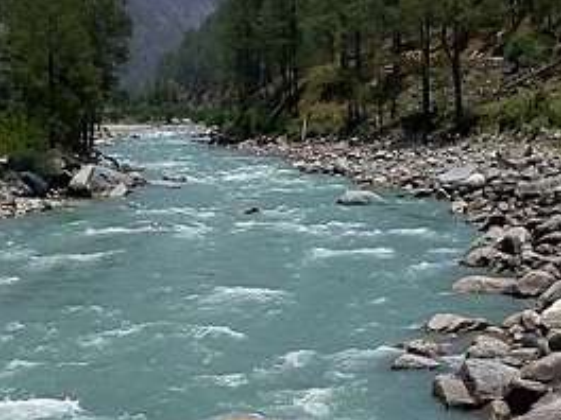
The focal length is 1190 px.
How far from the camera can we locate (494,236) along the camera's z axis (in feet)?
115

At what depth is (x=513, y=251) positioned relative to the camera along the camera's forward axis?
31896mm

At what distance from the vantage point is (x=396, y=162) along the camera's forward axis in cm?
6390

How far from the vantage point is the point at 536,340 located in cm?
2183

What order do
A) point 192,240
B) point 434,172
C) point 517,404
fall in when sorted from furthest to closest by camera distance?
point 434,172, point 192,240, point 517,404

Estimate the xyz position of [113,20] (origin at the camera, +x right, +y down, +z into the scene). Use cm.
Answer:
(-1044, -1184, 7501)

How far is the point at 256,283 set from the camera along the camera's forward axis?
101ft

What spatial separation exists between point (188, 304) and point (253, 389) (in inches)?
323

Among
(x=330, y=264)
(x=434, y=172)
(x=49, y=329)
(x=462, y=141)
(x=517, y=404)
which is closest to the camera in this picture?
(x=517, y=404)

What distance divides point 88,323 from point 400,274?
878 centimetres

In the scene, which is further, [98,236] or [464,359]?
[98,236]

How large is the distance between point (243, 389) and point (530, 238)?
15.1m

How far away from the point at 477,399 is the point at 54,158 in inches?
1597

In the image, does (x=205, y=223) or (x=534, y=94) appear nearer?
(x=205, y=223)

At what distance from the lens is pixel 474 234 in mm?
37977

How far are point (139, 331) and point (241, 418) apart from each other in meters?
7.25

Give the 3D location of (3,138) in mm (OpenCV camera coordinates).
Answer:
(-14795, -3775, 63520)

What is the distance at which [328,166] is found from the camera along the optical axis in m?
65.8

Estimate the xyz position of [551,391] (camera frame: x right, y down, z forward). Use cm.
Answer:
(419, 281, 1832)

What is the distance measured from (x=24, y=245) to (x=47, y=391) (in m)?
19.6

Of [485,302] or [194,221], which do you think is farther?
[194,221]

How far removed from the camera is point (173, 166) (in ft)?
245

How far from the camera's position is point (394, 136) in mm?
75517
